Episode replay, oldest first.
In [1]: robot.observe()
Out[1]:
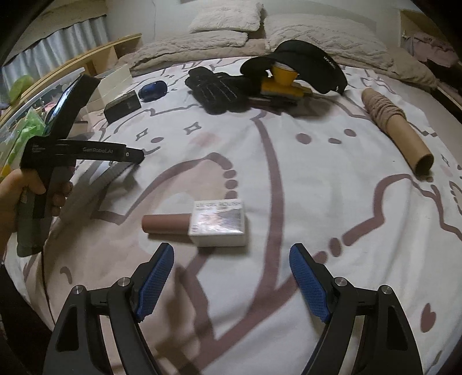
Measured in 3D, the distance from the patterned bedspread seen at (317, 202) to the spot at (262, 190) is 0.051 meters.
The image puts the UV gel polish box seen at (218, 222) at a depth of 0.123 meters.
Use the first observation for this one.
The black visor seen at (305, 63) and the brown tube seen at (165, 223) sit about 0.301 meters from each other.
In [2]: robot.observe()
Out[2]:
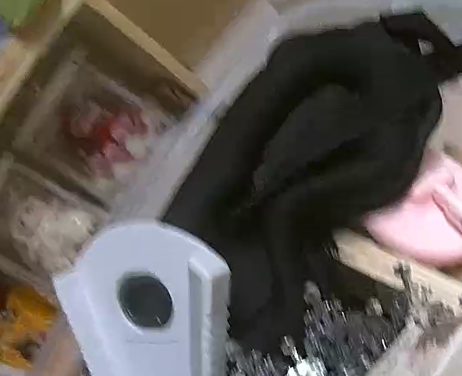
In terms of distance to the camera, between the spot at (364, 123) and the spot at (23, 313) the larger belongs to the spot at (23, 313).
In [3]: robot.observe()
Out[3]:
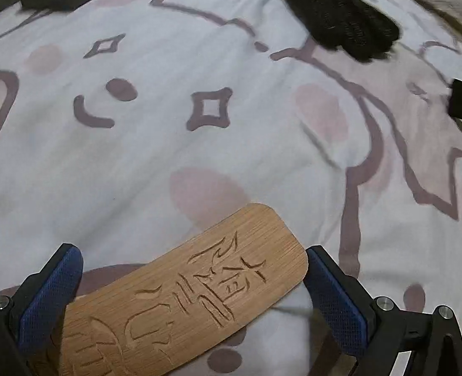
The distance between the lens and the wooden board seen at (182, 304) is 0.087 meters.
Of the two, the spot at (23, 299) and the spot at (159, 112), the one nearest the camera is the spot at (23, 299).
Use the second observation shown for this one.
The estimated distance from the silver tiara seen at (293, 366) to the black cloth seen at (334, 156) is 0.093 meters.
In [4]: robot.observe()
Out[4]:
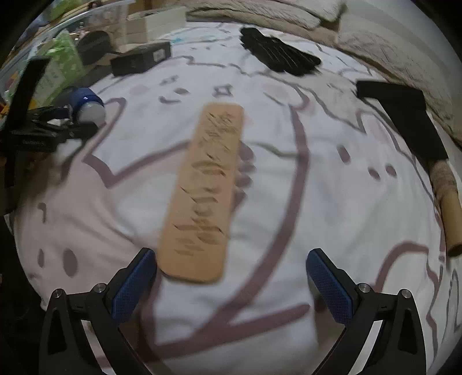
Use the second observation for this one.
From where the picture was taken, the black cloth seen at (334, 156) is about 0.182 meters away.
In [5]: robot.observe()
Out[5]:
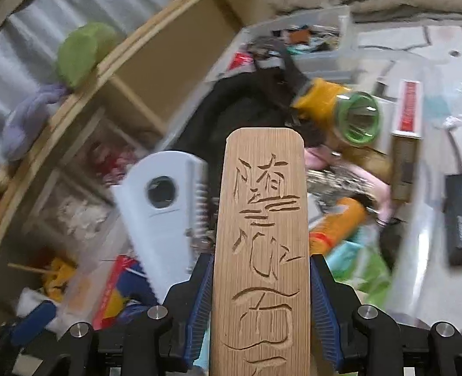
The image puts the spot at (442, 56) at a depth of 0.388 meters.
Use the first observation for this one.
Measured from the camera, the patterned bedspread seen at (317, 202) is 0.141 meters away.
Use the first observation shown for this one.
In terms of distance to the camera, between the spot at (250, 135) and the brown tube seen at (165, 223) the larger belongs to the spot at (250, 135).
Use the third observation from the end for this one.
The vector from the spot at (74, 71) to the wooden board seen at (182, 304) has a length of 0.160 meters.
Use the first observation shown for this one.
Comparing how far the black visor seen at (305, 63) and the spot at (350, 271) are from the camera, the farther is the black visor seen at (305, 63).
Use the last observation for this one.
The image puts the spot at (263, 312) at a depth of 0.102 meters.
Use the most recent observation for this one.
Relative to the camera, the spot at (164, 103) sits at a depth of 0.831 meters.
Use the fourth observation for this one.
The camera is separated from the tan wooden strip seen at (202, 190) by 0.130 meters.
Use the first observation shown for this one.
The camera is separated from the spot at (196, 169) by 0.186 meters.
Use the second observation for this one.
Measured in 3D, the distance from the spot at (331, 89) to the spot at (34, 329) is 0.568 meters.
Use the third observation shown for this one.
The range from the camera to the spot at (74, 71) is 0.141 meters.
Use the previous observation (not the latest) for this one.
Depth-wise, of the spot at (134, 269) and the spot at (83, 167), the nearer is the spot at (134, 269).
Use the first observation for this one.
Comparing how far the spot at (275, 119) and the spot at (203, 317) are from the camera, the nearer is the spot at (203, 317).
